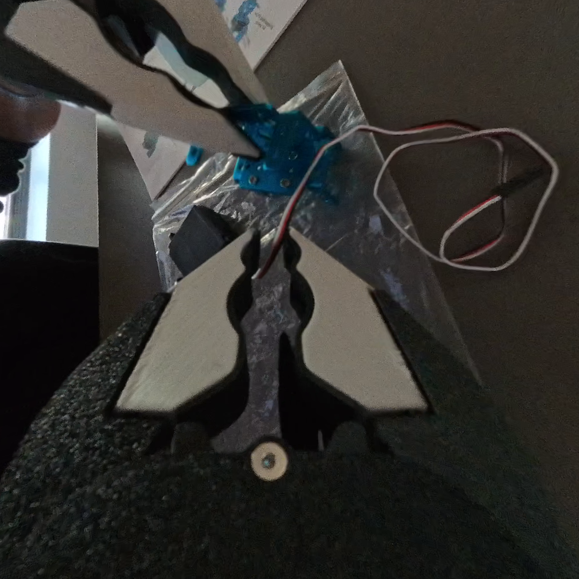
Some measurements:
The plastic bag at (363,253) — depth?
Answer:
The image puts the plastic bag at (363,253) at a depth of 15.5 centimeters.
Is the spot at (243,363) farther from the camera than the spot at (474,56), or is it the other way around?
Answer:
Of the spot at (243,363) and the spot at (474,56), the one sitting further away is the spot at (474,56).
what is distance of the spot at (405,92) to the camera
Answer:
Looking through the camera, the spot at (405,92) is about 15.0 centimeters away.
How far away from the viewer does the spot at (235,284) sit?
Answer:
The camera sees the spot at (235,284) at a depth of 9.8 centimeters.
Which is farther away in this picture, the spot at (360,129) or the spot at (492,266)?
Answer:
Of the spot at (360,129) and the spot at (492,266), the one farther from the camera is the spot at (360,129).
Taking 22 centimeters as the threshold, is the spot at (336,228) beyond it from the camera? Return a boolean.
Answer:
False
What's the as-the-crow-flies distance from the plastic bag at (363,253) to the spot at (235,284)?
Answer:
A string stretched from the plastic bag at (363,253) to the spot at (235,284) would measure 8.0 centimeters.
